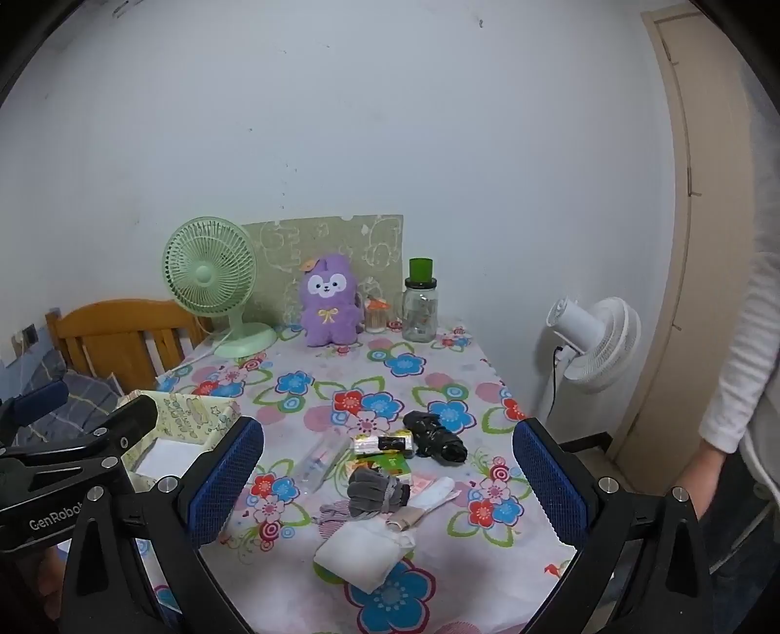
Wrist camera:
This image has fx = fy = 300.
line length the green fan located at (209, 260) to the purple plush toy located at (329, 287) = 278 mm
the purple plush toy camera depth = 677 mm
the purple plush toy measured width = 126 mm
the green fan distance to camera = 502 mm
